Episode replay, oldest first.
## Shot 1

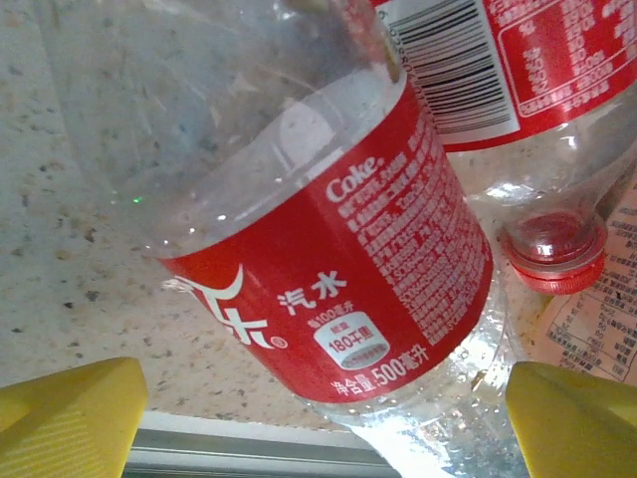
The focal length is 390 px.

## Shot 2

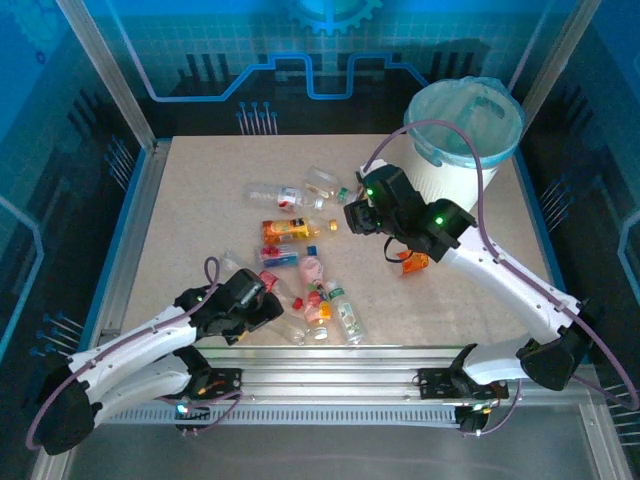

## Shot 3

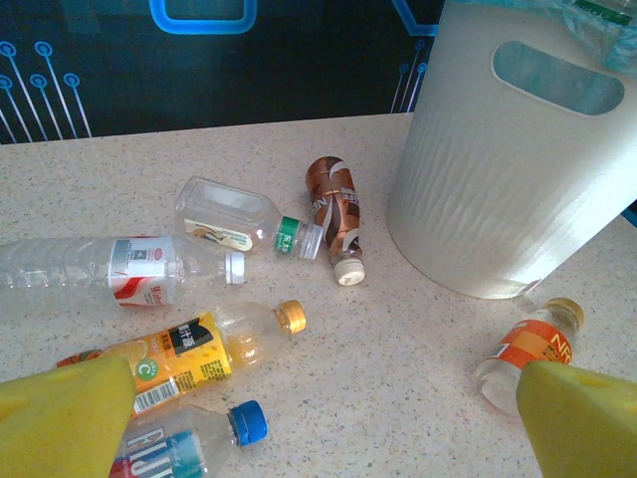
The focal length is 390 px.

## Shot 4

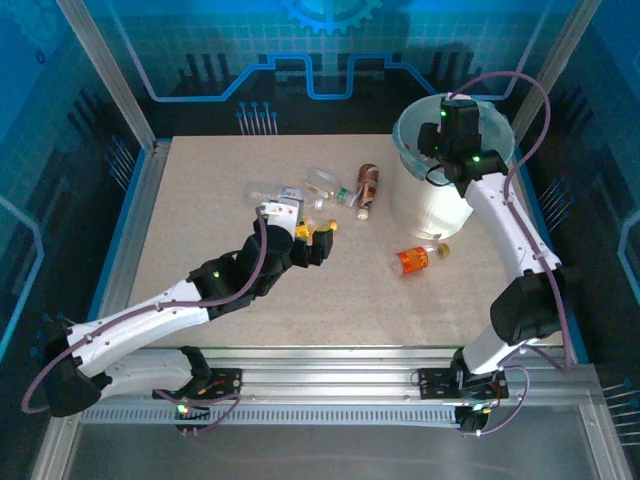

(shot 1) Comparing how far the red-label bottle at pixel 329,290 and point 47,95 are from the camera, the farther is point 47,95.
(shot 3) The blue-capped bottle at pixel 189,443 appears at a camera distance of 268 millimetres.
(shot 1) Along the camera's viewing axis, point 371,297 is 71 millimetres out.
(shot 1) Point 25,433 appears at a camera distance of 60 millimetres.
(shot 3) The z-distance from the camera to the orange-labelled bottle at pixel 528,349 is 351 millimetres.
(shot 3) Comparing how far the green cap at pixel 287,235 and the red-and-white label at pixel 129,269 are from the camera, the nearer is the red-and-white label.
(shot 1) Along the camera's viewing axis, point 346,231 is 67 millimetres out.
